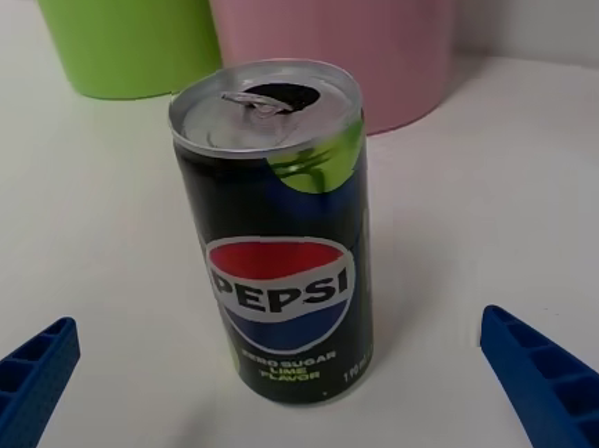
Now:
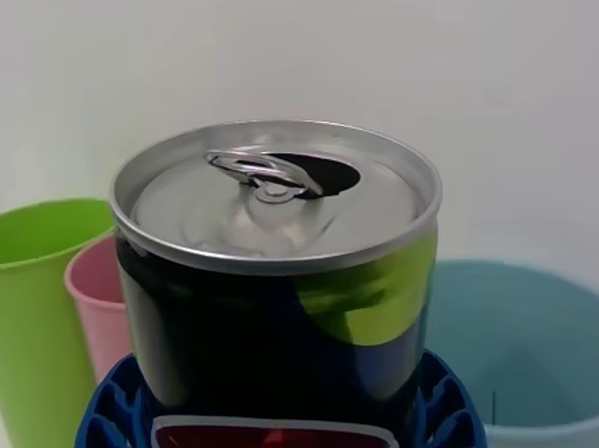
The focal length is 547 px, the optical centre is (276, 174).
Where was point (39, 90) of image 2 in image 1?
out of view
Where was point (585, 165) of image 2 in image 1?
out of view
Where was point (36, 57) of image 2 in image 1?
out of view
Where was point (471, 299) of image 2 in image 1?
out of view
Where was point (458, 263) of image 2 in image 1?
out of view
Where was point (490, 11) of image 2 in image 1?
out of view
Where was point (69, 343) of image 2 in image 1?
out of view
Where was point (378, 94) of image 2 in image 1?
out of view
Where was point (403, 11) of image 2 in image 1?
out of view
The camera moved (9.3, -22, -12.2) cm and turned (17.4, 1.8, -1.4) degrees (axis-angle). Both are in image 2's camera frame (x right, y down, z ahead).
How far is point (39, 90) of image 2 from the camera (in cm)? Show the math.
In image 1: out of view, so can't triangulate
Depth by eye ≈ 57.5 cm
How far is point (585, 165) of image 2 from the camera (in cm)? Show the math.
In image 1: out of view, so can't triangulate
Depth by eye ≈ 34.1 cm
